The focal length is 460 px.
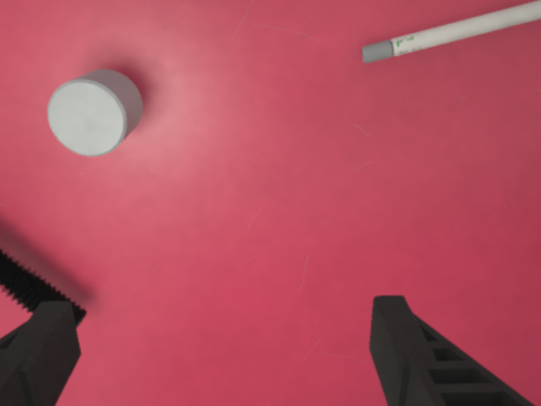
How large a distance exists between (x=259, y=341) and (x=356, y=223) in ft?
0.33

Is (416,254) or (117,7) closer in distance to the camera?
(117,7)

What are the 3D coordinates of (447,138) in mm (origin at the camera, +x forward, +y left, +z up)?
(240, -92, 33)

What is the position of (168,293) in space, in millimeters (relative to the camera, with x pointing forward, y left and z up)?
(276, 62, -54)

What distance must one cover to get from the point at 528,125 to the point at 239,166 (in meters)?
0.15

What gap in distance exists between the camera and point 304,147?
0.788 feet

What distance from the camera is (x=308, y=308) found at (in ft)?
0.93

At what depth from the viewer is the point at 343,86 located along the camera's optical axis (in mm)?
228

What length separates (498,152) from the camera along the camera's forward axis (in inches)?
9.60

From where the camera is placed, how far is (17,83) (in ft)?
0.73

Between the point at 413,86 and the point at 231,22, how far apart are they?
9.4 centimetres

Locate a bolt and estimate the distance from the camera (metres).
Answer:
(5, 268), 0.238 metres

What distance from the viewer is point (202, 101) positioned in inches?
9.02

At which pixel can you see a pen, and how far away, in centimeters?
(463, 29), 21.0 centimeters

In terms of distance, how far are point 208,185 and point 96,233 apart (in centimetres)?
7.2

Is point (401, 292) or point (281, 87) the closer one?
point (281, 87)

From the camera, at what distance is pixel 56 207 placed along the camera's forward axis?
251 mm

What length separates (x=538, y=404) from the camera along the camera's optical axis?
12.52 inches

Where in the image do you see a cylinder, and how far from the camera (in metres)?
(95, 112), 0.197 metres
